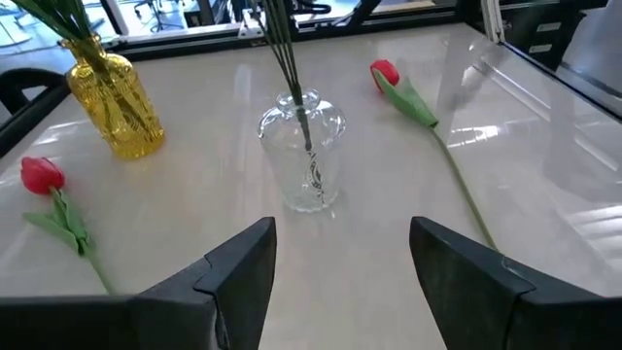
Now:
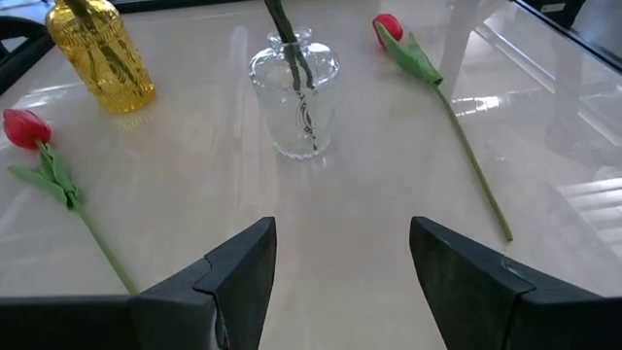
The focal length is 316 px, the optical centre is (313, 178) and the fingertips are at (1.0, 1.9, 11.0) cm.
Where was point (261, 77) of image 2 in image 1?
[270, 136]
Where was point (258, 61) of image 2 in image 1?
[267, 120]
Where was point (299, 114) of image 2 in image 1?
[309, 171]
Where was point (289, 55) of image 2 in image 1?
[300, 118]
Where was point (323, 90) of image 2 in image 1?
[331, 149]
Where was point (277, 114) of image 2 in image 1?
[286, 171]
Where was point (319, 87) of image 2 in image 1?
[328, 146]
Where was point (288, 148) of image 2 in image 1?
[296, 202]
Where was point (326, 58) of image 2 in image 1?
[333, 117]
